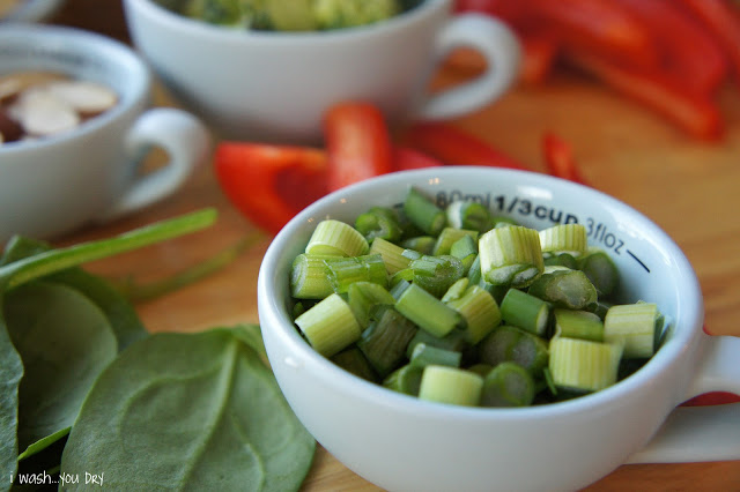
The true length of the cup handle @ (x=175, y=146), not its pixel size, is 34mm.
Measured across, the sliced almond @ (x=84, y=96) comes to 8mm.
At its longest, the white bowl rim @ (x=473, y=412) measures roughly 76mm.
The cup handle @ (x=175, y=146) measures 18mm across.
